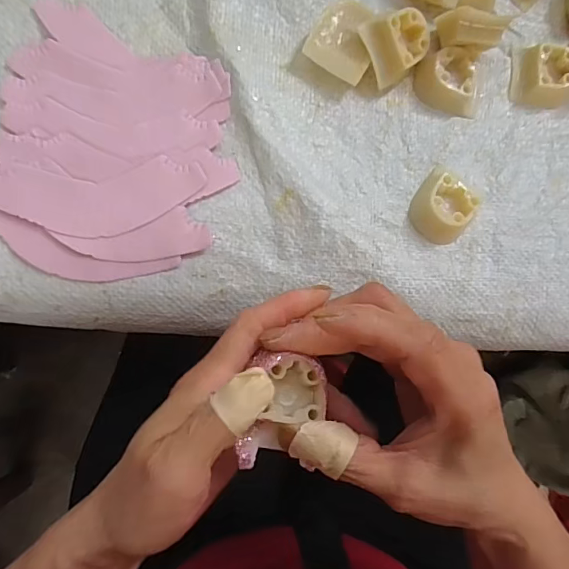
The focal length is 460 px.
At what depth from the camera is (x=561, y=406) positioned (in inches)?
33.61

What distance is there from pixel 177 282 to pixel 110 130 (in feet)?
0.308

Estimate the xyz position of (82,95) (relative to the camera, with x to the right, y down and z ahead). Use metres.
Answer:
(-0.115, -0.107, 0.271)

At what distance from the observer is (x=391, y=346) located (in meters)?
0.163

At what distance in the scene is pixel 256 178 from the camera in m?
0.280

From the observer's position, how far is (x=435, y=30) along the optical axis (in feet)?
0.991

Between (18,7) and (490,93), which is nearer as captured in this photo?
(18,7)

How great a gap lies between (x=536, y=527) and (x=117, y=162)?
11.16 inches

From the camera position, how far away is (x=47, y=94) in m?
0.270

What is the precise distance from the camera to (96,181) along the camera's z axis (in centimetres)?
26.4

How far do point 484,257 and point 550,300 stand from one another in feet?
0.172

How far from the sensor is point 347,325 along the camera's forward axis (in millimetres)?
166

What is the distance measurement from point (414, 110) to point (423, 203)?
6.7cm

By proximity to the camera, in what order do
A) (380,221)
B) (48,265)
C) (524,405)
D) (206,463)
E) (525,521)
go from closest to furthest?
1. (206,463)
2. (525,521)
3. (48,265)
4. (380,221)
5. (524,405)

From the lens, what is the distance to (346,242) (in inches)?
10.82

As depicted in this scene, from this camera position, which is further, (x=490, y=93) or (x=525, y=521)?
(x=490, y=93)

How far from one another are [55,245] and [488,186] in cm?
26.6

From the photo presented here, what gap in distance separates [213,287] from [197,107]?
0.107 metres

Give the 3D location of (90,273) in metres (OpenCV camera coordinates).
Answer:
(-0.107, -0.005, 0.260)

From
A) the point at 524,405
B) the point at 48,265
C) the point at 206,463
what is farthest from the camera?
the point at 524,405

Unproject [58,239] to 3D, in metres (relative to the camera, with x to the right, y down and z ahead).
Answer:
(-0.123, -0.024, 0.257)

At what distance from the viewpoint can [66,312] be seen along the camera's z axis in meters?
0.270

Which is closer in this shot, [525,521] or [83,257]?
[525,521]
